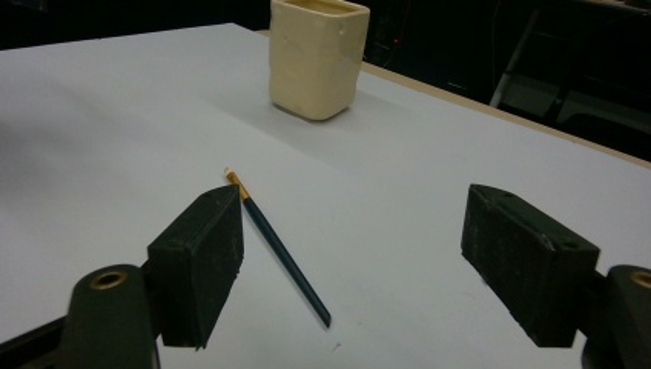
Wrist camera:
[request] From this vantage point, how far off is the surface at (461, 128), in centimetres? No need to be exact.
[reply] Around 39 cm.
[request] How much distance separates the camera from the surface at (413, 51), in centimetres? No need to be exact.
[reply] Roughly 203 cm.
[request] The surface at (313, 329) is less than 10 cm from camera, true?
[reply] No.
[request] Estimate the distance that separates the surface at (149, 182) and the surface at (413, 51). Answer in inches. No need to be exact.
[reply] Approximately 81 in.
